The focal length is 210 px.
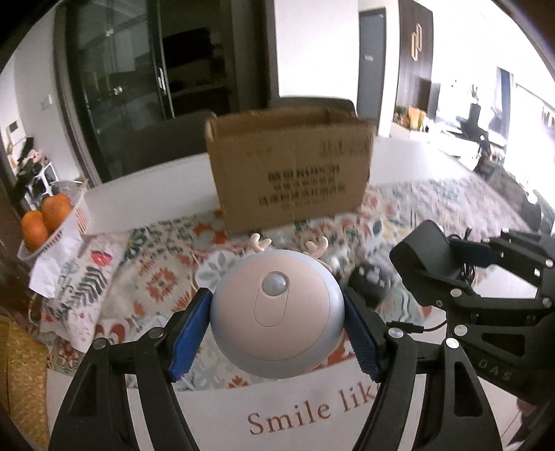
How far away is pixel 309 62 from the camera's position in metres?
1.050

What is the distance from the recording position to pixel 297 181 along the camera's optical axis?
0.272 metres

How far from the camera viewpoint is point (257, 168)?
0.810 ft

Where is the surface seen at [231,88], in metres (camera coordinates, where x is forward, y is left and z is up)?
(1.284, 0.327, 1.095)

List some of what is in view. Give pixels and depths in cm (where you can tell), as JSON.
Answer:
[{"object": "open cardboard box", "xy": [287, 173], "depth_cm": 26.1}, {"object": "floral tissue pouch", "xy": [79, 277]}, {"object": "adapter", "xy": [423, 253], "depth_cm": 11.8}]

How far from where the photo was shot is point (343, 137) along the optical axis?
9.45 inches

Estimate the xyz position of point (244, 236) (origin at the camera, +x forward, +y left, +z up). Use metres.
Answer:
(0.327, 0.048, 0.000)

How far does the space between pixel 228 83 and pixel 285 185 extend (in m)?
1.486

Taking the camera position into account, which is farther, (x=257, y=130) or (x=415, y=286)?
(x=257, y=130)

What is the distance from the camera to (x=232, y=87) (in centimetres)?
127.9

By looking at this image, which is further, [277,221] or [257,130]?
[257,130]

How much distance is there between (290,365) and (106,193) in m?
0.669

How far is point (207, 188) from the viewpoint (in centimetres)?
43.3

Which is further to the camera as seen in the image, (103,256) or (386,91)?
(386,91)

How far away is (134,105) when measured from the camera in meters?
1.043

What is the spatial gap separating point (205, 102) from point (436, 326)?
336.0 cm

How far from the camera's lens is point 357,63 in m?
1.072

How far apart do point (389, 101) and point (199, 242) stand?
9.918 feet
